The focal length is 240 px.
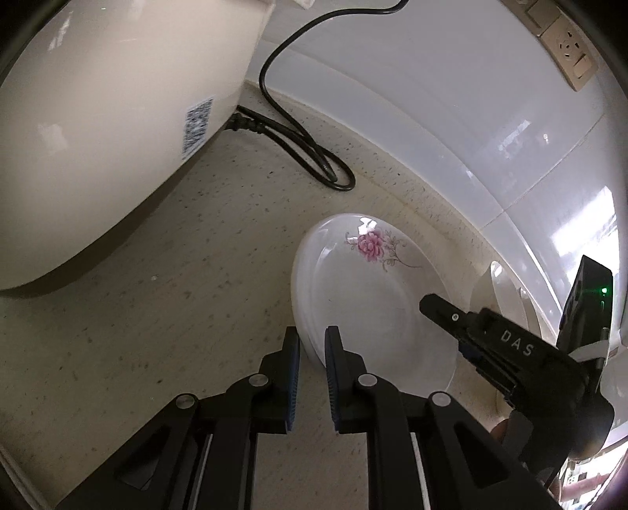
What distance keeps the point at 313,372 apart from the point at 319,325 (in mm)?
28

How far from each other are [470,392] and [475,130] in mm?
271

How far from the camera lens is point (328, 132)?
23.3cm

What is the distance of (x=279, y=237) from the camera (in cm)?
16.5

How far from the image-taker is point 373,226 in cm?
18.0

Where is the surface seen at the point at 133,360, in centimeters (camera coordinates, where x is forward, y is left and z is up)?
(8.6, 8.5, -4.4)

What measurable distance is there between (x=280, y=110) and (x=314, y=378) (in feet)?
0.813

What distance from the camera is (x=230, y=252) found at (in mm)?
141

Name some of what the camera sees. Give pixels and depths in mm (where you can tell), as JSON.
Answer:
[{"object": "white plate", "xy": [373, 298], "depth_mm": 165}, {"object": "wall socket", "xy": [569, 50]}, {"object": "speckled counter", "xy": [188, 281], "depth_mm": 120}, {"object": "cream rice cooker", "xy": [98, 137]}]

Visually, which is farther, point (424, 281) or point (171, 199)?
point (424, 281)

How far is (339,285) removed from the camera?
0.158 m

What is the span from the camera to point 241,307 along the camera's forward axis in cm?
12.8

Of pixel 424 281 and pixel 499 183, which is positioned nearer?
pixel 424 281

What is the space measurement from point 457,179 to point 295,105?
0.206 meters

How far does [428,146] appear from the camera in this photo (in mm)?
222

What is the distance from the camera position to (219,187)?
16.1 centimetres

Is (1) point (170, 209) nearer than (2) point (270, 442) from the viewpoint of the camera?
No

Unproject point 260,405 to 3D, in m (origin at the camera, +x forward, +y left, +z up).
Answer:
(0.065, 0.016, -0.043)
